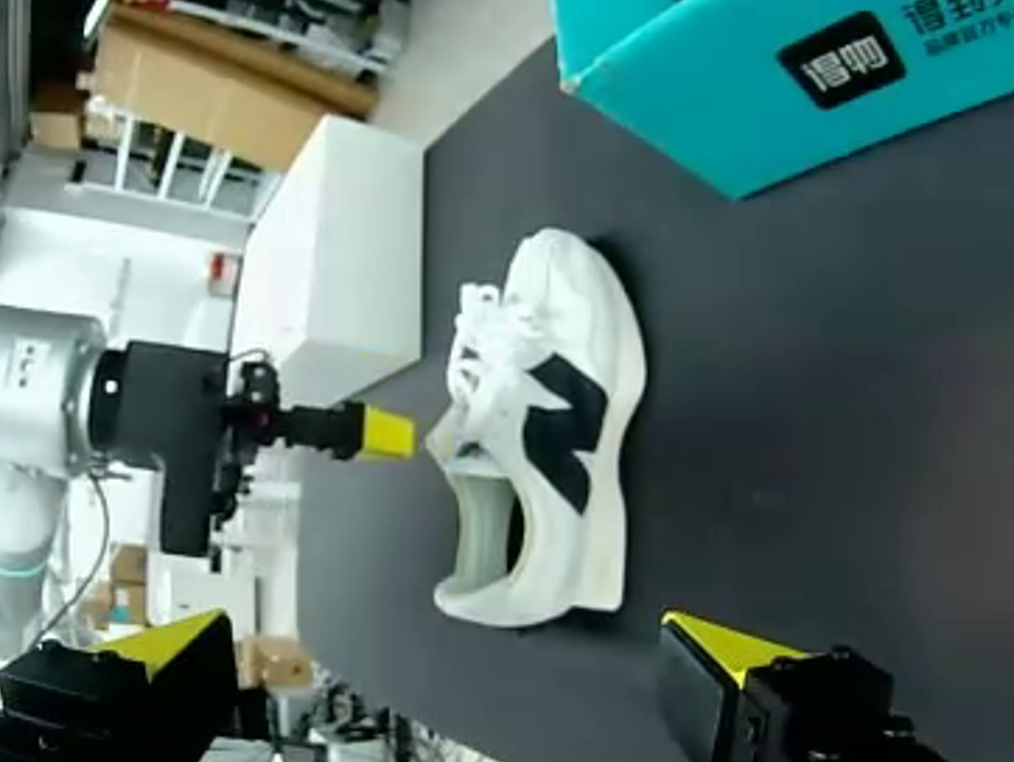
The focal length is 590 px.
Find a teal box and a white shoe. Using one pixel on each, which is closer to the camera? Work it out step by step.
Teal box: at (872, 26), depth ≈ 17.1 cm
White shoe: at (547, 348), depth ≈ 39.4 cm
Comparison: 17.1 < 39.4
Closer to the camera: teal box
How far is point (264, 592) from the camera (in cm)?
378.6
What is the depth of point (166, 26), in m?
2.552
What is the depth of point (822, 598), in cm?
26.3
